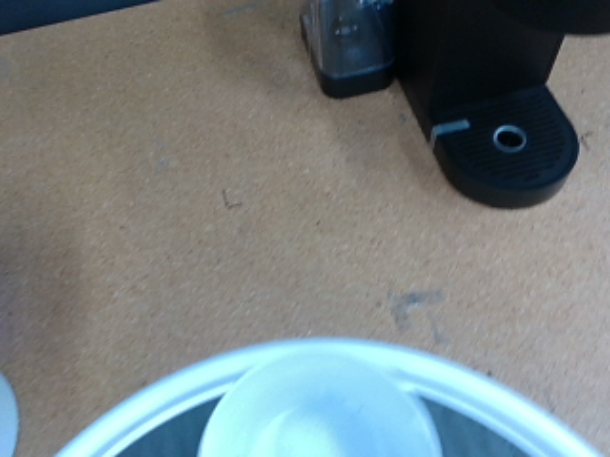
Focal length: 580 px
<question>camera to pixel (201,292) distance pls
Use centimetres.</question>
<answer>about 48.7 centimetres</answer>
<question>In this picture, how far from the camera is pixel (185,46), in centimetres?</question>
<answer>about 64.0 centimetres</answer>
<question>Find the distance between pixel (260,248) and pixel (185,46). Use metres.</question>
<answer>about 0.271 metres</answer>
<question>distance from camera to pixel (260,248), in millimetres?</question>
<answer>about 506 millimetres</answer>
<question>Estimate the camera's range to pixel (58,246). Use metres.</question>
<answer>about 0.517 metres</answer>
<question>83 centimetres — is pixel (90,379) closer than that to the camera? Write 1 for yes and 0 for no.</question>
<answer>1</answer>
